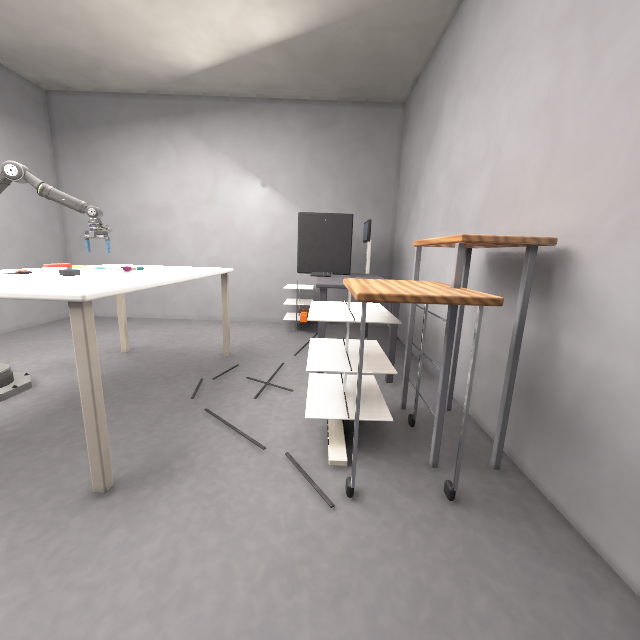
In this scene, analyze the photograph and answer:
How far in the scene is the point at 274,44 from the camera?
2.630 m

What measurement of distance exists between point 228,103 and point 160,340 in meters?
2.757

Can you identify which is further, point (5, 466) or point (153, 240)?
point (153, 240)

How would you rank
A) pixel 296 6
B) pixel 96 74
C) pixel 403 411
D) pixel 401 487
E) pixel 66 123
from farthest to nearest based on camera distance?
1. pixel 66 123
2. pixel 96 74
3. pixel 296 6
4. pixel 403 411
5. pixel 401 487

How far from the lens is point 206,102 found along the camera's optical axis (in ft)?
11.669

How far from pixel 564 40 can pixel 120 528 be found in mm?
2363

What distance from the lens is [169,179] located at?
146.71 inches

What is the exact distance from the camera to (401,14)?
225.7cm

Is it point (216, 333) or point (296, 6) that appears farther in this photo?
point (216, 333)

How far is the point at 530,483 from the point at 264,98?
417.9 centimetres

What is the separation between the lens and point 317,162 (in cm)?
368.4

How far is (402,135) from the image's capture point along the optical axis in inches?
142.59

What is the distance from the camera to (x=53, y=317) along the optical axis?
375.0 centimetres

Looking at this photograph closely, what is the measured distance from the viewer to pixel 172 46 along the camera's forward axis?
8.864ft

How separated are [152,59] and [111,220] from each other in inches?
71.35

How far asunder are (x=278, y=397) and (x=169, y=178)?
3.184 metres

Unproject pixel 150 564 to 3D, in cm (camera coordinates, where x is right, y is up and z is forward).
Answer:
(-48.9, -70.5, 90.2)

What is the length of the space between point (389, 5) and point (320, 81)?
3.685 feet

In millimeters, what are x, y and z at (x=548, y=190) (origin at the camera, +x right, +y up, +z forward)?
(917, 520, 1256)

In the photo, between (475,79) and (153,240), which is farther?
(153,240)

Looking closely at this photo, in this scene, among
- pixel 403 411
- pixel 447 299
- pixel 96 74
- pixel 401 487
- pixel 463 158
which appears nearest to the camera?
pixel 447 299

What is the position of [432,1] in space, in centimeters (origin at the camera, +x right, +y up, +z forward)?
(76.7, 217.0, 213.3)

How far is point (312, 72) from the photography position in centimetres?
301.7
